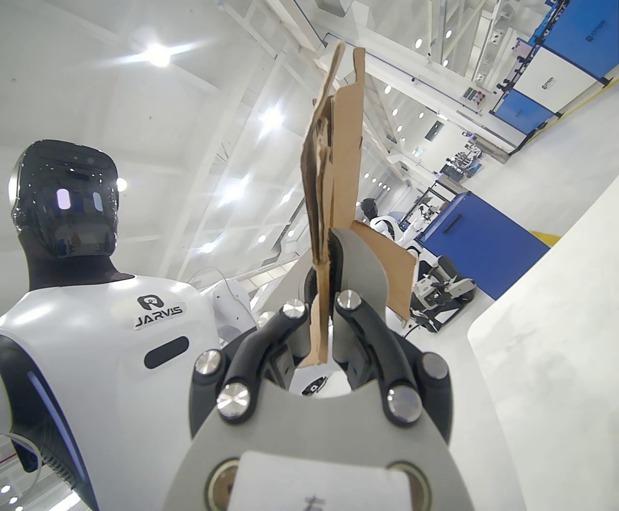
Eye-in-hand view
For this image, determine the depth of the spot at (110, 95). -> 2.48 m
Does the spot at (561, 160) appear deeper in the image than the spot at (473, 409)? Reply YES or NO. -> YES
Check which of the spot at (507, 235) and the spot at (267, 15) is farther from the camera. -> the spot at (267, 15)
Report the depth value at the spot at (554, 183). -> 2.62 m
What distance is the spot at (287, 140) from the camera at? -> 4.91 m
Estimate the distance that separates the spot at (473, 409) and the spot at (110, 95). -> 4.52 m
